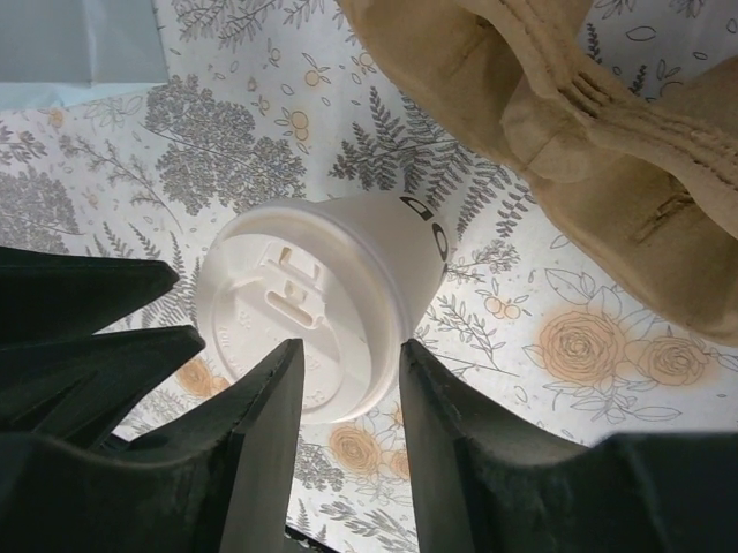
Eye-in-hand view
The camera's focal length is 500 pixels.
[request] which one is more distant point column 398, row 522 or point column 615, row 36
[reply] Point column 398, row 522
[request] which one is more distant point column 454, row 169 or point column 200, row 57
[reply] Point column 200, row 57
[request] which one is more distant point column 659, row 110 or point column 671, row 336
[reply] Point column 671, row 336
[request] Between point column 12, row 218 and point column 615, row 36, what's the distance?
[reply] Around 486 millimetres
